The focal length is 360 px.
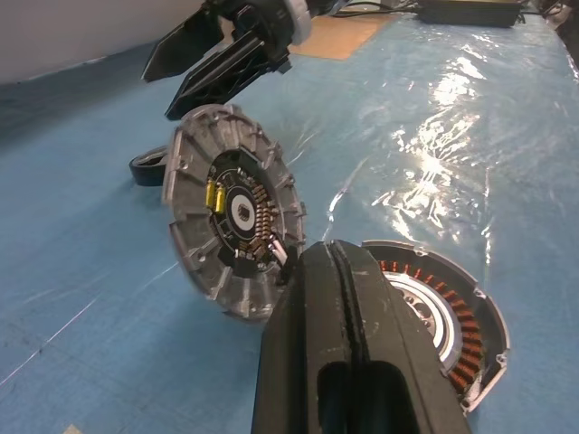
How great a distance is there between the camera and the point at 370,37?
66.3cm

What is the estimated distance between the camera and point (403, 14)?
83.9 cm

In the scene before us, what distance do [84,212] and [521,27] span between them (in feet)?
3.04

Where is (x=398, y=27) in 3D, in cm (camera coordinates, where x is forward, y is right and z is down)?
(73.2, 22.2, -40.0)

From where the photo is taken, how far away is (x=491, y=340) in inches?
6.06

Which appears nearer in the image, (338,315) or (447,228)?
(338,315)

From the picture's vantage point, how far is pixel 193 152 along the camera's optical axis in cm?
13.0

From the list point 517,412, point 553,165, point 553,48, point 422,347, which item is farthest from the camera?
point 553,48

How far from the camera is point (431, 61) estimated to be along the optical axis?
555mm

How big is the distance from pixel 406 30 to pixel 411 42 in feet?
0.35

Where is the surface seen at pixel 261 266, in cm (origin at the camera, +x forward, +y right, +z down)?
(15.5, -1.3, 2.1)

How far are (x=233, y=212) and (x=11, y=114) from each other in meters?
0.43

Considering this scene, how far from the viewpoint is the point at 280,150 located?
183 mm

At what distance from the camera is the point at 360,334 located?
0.06m

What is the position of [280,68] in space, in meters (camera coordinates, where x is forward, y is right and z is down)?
(0.249, -0.008, -0.107)

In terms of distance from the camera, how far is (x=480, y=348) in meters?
0.15

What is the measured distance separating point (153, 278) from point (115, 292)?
2.3 cm

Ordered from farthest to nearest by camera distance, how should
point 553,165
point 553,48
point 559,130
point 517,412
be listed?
1. point 553,48
2. point 559,130
3. point 553,165
4. point 517,412

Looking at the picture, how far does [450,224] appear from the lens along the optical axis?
253mm

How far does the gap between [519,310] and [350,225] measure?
0.11 meters

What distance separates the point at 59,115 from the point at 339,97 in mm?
336

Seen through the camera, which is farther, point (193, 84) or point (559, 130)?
point (559, 130)

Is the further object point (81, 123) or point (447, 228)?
point (81, 123)
